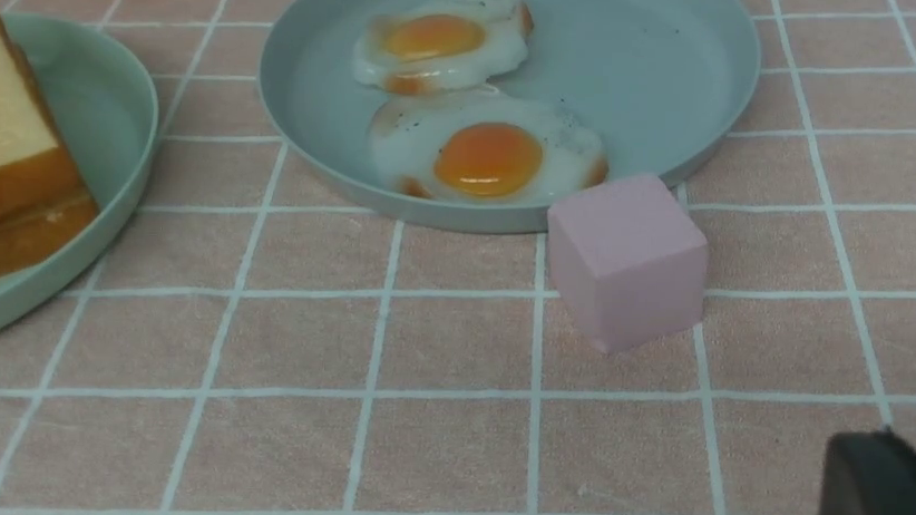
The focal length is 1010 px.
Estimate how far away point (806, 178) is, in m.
0.348
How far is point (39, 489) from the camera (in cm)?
27.1
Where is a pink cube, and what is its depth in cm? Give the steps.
Location: (625, 256)
Endpoints: (603, 184), (654, 338)
Apparent size = sqrt((654 - 603)^2 + (338 - 184)^2) = 162 px
Physical size ≈ 4.8 cm
Depth = focal length * physical size / apparent size = 1010 * 4.8 / 162 = 29.9 cm
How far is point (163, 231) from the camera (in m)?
0.343
